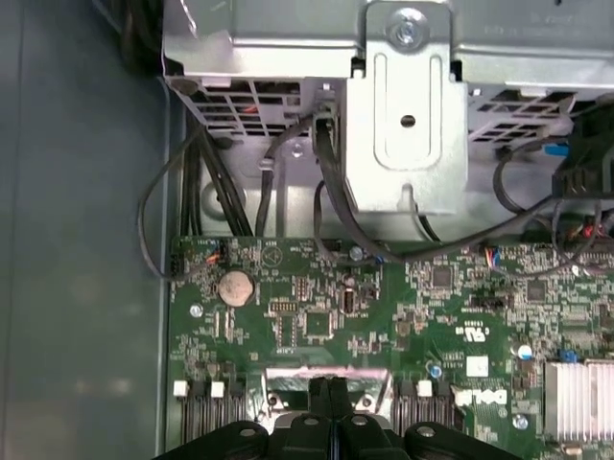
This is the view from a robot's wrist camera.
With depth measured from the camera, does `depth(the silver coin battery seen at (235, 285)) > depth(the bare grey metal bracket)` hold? yes
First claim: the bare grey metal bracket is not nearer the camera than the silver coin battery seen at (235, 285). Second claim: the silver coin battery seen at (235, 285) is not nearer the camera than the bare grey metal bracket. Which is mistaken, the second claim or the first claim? the first claim
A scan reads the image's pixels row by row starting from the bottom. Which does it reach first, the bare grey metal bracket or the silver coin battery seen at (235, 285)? the silver coin battery
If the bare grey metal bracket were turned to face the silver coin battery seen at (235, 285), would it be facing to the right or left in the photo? left
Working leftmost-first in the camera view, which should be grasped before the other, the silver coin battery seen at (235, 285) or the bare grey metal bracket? the silver coin battery
